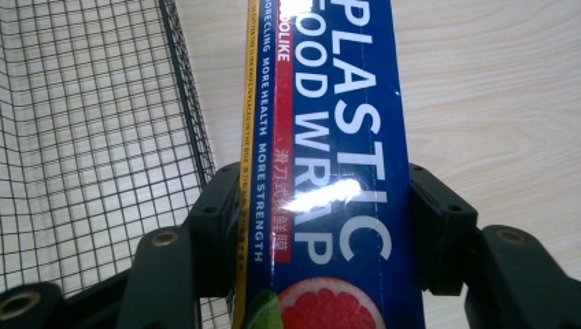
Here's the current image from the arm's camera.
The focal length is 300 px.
### How far off is pixel 219,217 from whoever took this picture (m)?
0.071 metres from the camera.

### Check which of the box at 329,137 and pixel 87,217 is farther from the camera.
The farther one is pixel 87,217.

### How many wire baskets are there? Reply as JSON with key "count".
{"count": 1}

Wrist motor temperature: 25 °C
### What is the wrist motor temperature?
It is 25 °C.

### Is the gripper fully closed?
No, its jaws are held apart with a blue box between them.

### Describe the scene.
A blue box of plastic food wrap with a picture of cut citrus fruit sits between the black jaws of a gripper. A dark wire mesh basket is on the left, and the surface beneath is pale with a wood grain look.

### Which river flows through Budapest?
The Danube flows through Budapest.

### how far is it pixel 507,139 to pixel 219,217
Use m.
About 0.303 metres apart.

### which one closer to camera, pixel 507,139 or pixel 348,265?
I'd say pixel 348,265.

